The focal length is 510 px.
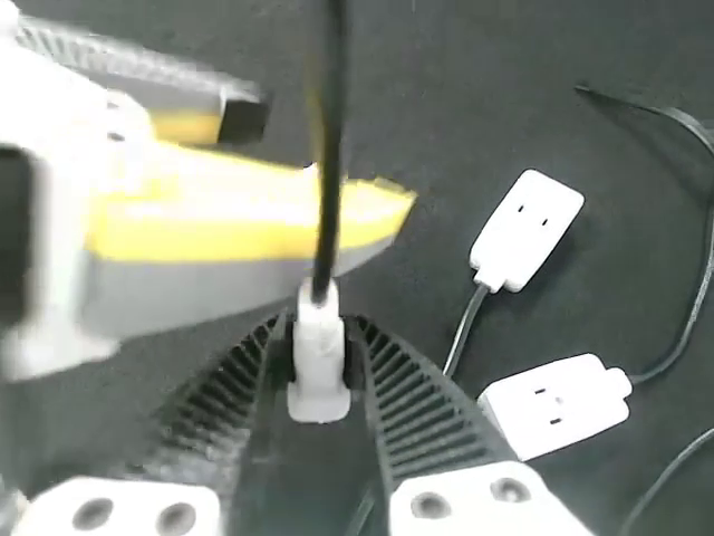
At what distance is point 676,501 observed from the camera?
19.6cm

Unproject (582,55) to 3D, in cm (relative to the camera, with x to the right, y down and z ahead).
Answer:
(13.1, -11.5, 28.7)

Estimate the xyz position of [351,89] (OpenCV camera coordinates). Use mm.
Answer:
(1, -97, 291)

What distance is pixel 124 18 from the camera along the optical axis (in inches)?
12.96

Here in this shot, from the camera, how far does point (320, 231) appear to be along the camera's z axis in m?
0.08

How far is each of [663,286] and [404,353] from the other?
0.17 metres

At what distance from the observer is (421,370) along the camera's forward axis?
0.11 meters

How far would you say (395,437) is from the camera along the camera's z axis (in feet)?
0.30

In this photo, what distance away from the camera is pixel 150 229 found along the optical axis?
71 millimetres

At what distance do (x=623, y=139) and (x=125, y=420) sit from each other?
0.911 ft

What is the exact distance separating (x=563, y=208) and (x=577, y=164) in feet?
0.16

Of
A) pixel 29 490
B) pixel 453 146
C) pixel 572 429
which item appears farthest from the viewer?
pixel 453 146

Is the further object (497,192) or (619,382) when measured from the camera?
(497,192)

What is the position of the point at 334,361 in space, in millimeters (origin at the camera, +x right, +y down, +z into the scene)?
(-4, 24, 121)

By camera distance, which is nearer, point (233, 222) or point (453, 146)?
point (233, 222)

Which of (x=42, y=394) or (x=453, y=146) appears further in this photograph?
(x=453, y=146)

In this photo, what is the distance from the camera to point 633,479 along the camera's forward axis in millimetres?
201

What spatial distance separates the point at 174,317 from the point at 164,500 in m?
0.03

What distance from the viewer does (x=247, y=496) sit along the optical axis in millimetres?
82

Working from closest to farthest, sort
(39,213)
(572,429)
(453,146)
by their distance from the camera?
1. (39,213)
2. (572,429)
3. (453,146)

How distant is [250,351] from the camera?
110mm

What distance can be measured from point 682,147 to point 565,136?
0.06 m

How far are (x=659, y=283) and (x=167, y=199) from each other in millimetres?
231
